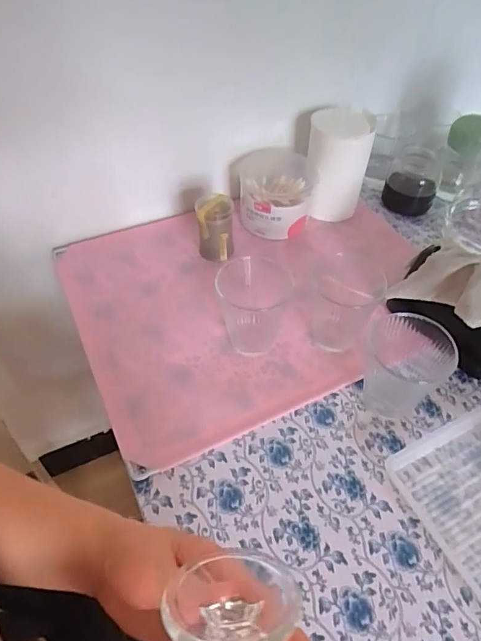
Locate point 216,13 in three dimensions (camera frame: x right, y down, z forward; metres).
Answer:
(-0.017, -0.220, 0.321)

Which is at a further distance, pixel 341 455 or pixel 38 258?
pixel 38 258

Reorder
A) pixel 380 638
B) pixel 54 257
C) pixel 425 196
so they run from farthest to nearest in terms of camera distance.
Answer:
pixel 425 196 → pixel 54 257 → pixel 380 638

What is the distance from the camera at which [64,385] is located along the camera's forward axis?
793mm

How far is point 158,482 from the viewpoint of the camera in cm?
39.2

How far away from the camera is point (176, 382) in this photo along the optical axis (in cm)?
45.9

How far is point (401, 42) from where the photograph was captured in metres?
0.646

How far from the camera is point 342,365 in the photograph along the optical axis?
48.2 centimetres

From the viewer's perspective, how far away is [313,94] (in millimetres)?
645

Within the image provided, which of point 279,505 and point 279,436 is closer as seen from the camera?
point 279,505

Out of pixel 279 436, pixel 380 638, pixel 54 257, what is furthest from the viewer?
pixel 54 257

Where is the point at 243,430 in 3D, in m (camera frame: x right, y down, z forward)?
(0.003, 0.105, 0.426)

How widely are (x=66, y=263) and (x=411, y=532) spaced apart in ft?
1.532

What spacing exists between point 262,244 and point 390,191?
0.721ft

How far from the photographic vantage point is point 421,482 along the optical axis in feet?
1.309

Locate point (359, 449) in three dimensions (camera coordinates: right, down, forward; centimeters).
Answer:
(11.2, 12.1, 42.0)

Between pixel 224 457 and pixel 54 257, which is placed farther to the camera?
pixel 54 257

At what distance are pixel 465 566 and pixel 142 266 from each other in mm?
444

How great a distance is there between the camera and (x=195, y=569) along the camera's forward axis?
0.691 feet

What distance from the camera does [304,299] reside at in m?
0.525

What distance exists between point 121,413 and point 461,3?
0.721 m

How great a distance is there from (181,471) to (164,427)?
0.046 metres

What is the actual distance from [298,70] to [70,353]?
55.5 centimetres
